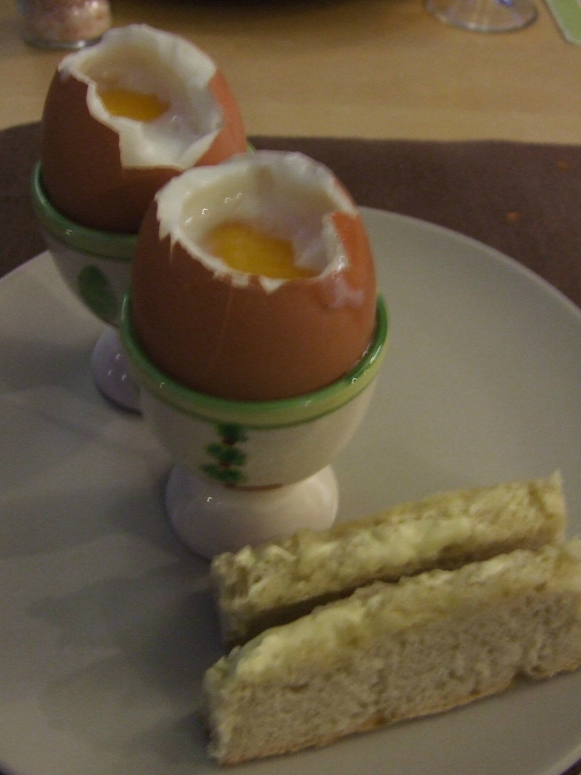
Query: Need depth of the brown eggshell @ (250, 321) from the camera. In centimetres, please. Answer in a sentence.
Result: The distance from the camera to the brown eggshell @ (250, 321) is 21.3 centimetres.
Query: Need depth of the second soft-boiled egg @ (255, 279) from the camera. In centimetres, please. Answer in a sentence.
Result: The distance from the camera to the second soft-boiled egg @ (255, 279) is 21.3 centimetres.
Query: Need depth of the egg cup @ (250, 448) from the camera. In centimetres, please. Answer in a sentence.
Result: The distance from the camera to the egg cup @ (250, 448) is 22.7 centimetres.
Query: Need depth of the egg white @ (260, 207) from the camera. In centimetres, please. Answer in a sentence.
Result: The distance from the camera to the egg white @ (260, 207) is 23.3 centimetres.
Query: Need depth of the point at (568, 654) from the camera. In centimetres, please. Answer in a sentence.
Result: The distance from the camera to the point at (568, 654) is 23.1 centimetres.
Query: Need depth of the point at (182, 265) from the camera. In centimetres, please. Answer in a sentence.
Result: The distance from the camera to the point at (182, 265) is 21.6 centimetres.
